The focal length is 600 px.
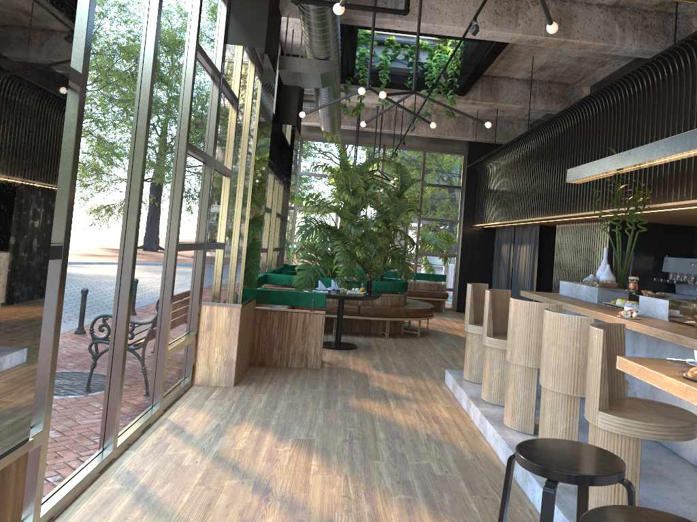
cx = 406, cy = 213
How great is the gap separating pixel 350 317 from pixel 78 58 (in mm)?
6824

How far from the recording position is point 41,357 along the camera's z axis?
9.12ft

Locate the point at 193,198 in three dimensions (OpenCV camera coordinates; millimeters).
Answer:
(-1893, -130, 5382)

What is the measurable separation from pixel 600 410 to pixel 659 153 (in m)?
2.57

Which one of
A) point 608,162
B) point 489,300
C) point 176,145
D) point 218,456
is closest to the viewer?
point 218,456

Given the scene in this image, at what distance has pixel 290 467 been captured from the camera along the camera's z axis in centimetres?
383

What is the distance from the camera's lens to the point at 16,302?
1719 millimetres

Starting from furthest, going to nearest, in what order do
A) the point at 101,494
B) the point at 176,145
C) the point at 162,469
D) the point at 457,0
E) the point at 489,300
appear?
the point at 457,0
the point at 489,300
the point at 176,145
the point at 162,469
the point at 101,494

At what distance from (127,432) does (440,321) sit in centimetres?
837

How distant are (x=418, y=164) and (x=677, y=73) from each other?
890 cm

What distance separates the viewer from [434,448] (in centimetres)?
441

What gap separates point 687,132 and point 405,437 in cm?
311

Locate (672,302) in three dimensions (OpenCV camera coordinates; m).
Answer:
(1.96, 0.67, 4.46)

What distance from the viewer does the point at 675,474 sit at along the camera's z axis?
3.84 meters

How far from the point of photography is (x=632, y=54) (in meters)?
7.29

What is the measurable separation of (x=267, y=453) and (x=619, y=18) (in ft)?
19.7

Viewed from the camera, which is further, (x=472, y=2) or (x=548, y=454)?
(x=472, y=2)

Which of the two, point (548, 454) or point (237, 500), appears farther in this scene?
point (237, 500)

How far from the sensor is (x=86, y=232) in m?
3.19

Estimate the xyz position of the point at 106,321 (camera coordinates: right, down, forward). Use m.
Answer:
(-1.77, 0.65, 3.58)

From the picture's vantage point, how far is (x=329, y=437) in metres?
4.48

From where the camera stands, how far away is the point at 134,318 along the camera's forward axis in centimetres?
407

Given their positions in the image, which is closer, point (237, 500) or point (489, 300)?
point (237, 500)
